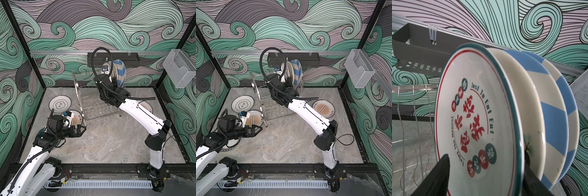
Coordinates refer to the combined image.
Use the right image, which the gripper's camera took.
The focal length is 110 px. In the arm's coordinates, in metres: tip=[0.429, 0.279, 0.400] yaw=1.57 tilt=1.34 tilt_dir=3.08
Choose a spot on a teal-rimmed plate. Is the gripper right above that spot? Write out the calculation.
Teal-rimmed plate: pixel (477, 118)
Where the gripper would land: (465, 182)
Error right in the picture ≈ -0.004 m
Error up in the picture ≈ 0.037 m
Picture right, in the arm's axes = (cos(yaw), sin(yaw)) = (cos(1.57), sin(1.57)) = (0.001, 1.000)
Picture up, in the arm's axes = (-sin(yaw), cos(yaw)) = (-1.000, 0.001)
Move = error right · picture right + error up · picture up = -0.004 · (0.001, 1.000) + 0.037 · (-1.000, 0.001) = (-0.037, -0.004) m
Goal = tip + move = (0.429, 0.279) + (-0.037, -0.004) = (0.392, 0.275) m
Length of the move = √((-0.037)² + (-0.004)²) = 0.037 m
Lined up (within 0.02 m)? 0.037 ≥ 0.02, so no
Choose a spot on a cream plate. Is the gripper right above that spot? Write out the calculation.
Cream plate: pixel (527, 101)
Where the gripper would land: (465, 182)
Error right in the picture ≈ 0.026 m
Error up in the picture ≈ 0.025 m
Picture right, in the arm's axes = (cos(yaw), sin(yaw)) = (cos(1.57), sin(1.57)) = (0.001, 1.000)
Picture up, in the arm's axes = (-sin(yaw), cos(yaw)) = (-1.000, 0.001)
Move = error right · picture right + error up · picture up = 0.026 · (0.001, 1.000) + 0.025 · (-1.000, 0.001) = (-0.025, 0.026) m
Goal = tip + move = (0.429, 0.279) + (-0.025, 0.026) = (0.404, 0.305) m
Length of the move = √((-0.025)² + 0.026²) = 0.036 m
Lined up (within 0.02 m)? 0.036 ≥ 0.02, so no
